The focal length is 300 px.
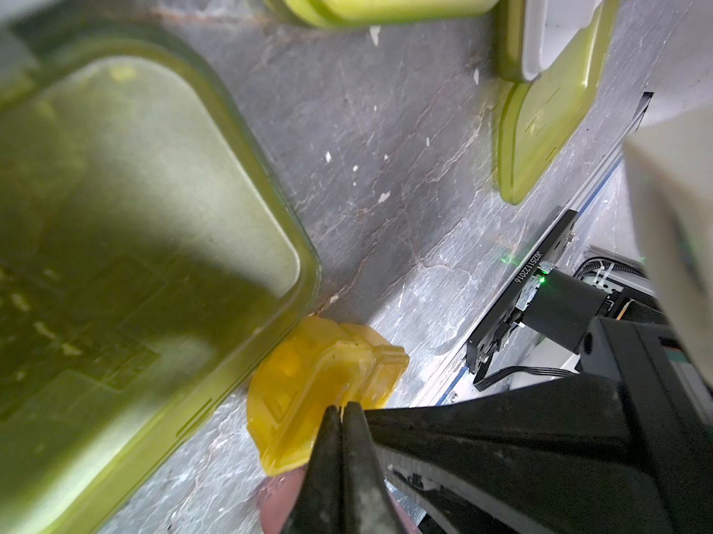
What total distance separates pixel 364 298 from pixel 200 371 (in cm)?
6.7

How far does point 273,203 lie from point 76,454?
0.071 m

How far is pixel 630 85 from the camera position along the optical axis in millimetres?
302

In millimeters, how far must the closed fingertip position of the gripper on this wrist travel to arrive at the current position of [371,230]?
62

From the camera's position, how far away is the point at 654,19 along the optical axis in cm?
26.3

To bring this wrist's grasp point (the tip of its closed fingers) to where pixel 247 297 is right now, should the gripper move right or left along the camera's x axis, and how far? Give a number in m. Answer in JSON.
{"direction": "left", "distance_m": 0.025}

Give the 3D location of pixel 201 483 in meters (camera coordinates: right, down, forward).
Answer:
(-0.055, 0.072, 0.106)

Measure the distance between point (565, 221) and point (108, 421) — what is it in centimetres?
38.5

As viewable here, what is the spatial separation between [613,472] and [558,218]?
1.018 feet

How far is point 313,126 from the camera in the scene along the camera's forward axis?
0.247 ft

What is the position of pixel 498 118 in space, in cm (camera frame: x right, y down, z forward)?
(6.6, -6.6, 14.1)

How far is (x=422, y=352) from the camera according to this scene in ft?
0.684

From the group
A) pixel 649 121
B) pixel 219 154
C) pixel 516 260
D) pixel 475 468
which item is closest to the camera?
pixel 219 154

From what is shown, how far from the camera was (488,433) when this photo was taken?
0.087 meters

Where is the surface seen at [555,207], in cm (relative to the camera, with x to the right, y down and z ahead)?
(19.2, -5.5, 29.8)

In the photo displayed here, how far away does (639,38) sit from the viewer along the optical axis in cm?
25.3

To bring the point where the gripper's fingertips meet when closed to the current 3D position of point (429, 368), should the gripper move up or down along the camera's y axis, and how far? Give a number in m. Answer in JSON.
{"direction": "down", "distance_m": 0.026}

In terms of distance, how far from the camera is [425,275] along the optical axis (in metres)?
0.159

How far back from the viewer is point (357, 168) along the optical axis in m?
0.093

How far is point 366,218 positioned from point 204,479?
0.104 m

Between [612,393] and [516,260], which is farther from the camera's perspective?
[516,260]

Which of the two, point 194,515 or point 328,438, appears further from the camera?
point 194,515

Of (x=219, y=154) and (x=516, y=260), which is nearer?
(x=219, y=154)

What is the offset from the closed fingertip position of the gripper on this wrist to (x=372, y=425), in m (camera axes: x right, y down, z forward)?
(0.010, 0.003, 0.006)

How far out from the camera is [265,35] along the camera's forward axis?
5.9cm

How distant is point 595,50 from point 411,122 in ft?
0.507

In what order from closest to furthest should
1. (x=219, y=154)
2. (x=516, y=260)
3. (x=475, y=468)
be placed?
(x=219, y=154)
(x=475, y=468)
(x=516, y=260)
